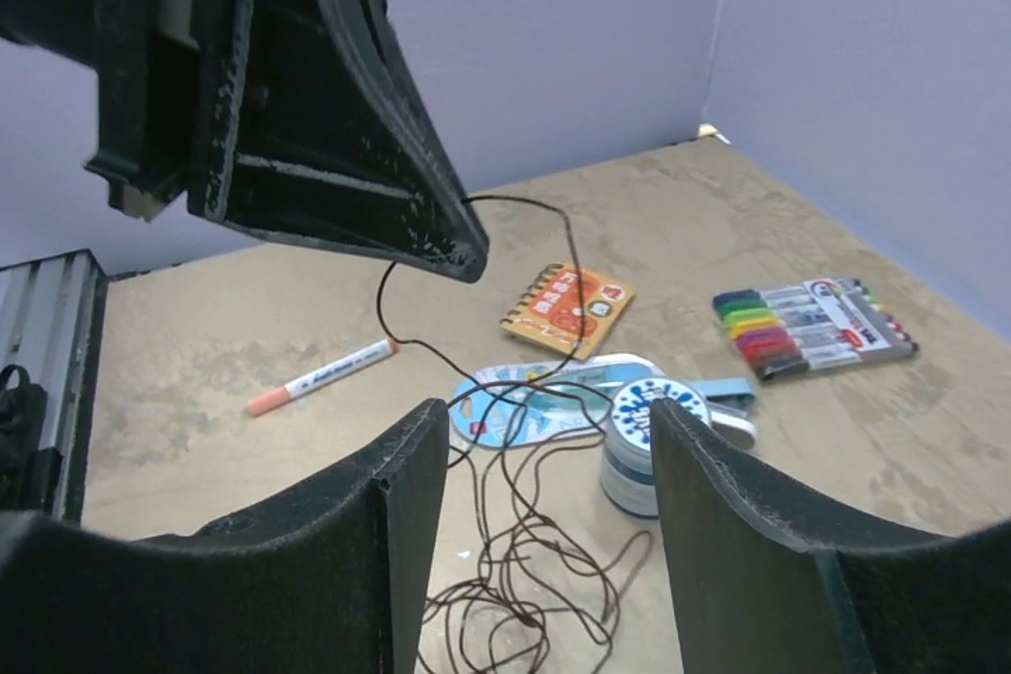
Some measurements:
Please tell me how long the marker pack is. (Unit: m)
0.139 metres.

